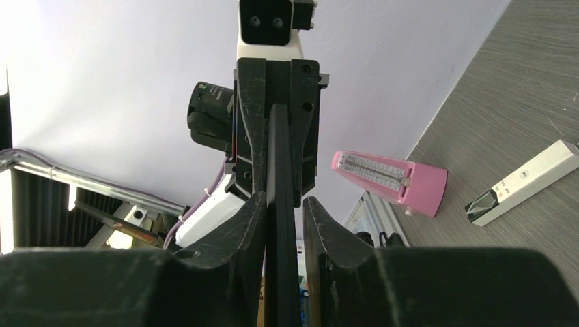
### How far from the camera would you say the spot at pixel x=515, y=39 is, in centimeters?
In this image, the depth of the spot at pixel x=515, y=39 is roughly 49 cm.

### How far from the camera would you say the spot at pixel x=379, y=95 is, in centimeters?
In this image, the depth of the spot at pixel x=379, y=95 is roughly 70 cm.

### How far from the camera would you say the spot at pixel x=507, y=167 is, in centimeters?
In this image, the depth of the spot at pixel x=507, y=167 is roughly 43 cm.

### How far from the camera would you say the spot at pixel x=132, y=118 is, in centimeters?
In this image, the depth of the spot at pixel x=132, y=118 is roughly 73 cm.

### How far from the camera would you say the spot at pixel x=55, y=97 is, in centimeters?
In this image, the depth of the spot at pixel x=55, y=97 is roughly 70 cm.

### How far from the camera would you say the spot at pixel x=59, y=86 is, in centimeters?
In this image, the depth of the spot at pixel x=59, y=86 is roughly 69 cm.

